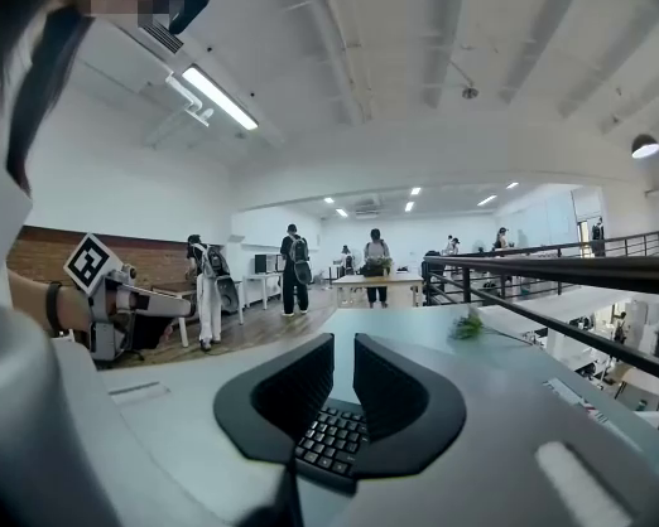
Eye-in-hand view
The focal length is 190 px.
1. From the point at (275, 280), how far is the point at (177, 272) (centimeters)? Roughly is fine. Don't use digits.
two hundred sixty-four centimetres
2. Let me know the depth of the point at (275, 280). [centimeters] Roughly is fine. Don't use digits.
five hundred ten centimetres
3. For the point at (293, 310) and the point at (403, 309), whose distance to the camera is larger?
the point at (293, 310)
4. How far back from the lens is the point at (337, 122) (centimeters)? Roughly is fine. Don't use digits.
two hundred seventy-two centimetres
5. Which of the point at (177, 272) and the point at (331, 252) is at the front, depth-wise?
the point at (177, 272)
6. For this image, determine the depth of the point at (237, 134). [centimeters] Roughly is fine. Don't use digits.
two hundred twenty-one centimetres
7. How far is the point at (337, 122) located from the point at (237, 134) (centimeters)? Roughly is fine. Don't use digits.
one hundred sixty-four centimetres
